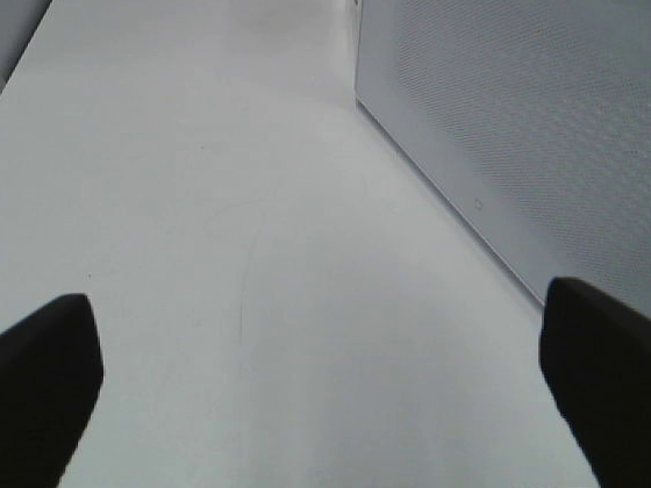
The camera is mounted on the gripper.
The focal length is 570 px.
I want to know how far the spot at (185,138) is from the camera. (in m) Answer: 0.499 metres
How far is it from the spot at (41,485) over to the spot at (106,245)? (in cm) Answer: 34.6 centimetres
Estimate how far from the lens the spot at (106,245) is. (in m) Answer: 0.424 metres
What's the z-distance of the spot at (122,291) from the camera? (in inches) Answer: 15.7 inches
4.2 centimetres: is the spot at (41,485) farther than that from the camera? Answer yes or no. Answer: yes
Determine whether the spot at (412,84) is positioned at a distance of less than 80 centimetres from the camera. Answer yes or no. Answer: yes
